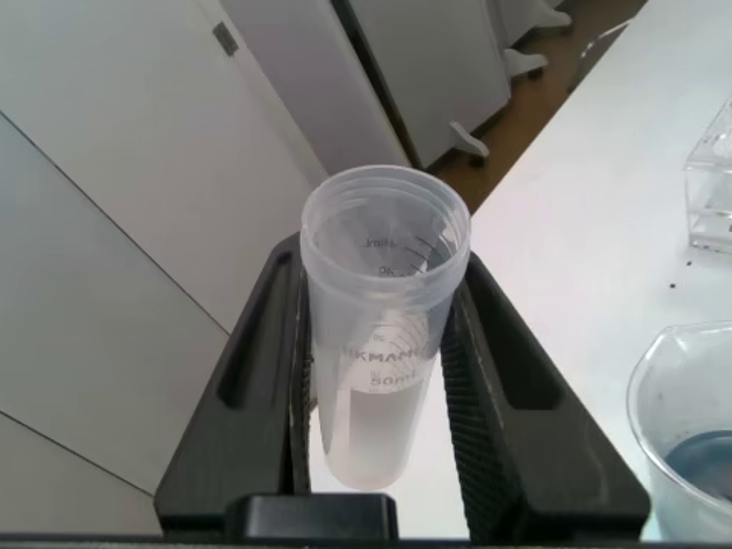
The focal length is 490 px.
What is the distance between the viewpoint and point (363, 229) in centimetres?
11.6

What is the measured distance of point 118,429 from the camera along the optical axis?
1021 mm

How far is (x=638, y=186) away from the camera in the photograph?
0.412m

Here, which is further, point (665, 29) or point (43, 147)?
point (43, 147)

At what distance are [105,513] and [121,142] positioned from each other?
2.575 feet

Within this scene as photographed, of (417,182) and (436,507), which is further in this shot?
(436,507)

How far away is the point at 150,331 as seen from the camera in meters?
1.022

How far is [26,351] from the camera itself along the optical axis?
867mm

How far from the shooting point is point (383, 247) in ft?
0.392

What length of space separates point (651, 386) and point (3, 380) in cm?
102.4

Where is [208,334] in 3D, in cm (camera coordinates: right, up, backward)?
(-36.7, -14.0, -112.0)

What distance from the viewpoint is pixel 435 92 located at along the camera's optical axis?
1606 millimetres

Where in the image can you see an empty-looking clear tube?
(388, 330)

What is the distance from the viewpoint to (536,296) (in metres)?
0.382

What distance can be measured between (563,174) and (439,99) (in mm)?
1271

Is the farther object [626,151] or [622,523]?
[626,151]

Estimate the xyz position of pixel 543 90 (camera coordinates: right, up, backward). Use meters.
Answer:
(0.625, 0.651, -1.795)

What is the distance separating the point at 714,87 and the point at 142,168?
812 millimetres
